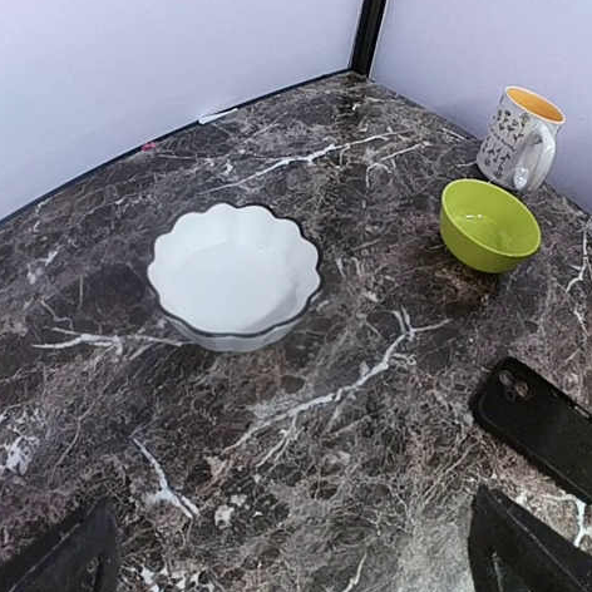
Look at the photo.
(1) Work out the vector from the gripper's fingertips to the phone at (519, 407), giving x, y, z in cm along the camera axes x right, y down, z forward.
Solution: [19.7, 4.0, 22.9]
